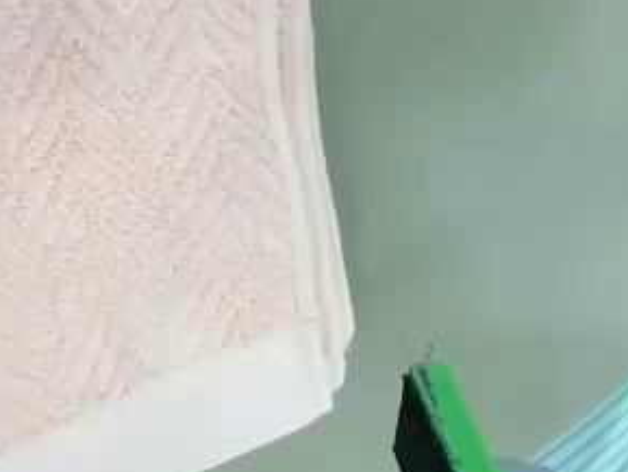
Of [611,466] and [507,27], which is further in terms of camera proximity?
[611,466]

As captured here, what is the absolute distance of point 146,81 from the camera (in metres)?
0.24

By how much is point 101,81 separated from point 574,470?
79.8 centimetres

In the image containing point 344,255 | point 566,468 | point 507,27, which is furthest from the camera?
point 566,468

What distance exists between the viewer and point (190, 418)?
0.28 metres

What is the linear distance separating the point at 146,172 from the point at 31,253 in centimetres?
4.6

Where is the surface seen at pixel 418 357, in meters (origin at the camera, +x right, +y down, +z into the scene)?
(0.059, 0.067, 0.433)

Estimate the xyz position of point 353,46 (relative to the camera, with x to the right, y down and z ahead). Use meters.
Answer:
(0.020, -0.088, 0.362)

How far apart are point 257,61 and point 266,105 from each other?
0.02 m

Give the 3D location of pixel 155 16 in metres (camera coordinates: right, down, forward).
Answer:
(-0.049, -0.069, 0.239)

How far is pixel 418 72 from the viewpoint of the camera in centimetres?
39.0

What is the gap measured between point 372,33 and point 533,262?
0.19 meters

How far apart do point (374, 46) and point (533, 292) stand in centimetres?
20.4

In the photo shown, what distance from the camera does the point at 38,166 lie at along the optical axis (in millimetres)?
228

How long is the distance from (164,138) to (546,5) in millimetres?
287

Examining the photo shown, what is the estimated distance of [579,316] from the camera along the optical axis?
0.53 metres

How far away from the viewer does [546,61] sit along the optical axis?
451 millimetres

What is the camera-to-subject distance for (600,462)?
895 millimetres

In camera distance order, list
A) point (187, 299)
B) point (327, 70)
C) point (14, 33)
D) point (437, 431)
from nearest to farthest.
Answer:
point (437, 431), point (14, 33), point (187, 299), point (327, 70)

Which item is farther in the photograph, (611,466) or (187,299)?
(611,466)

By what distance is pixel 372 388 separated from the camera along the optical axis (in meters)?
0.42

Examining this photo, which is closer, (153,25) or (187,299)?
(153,25)

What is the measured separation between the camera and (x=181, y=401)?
27.7 cm
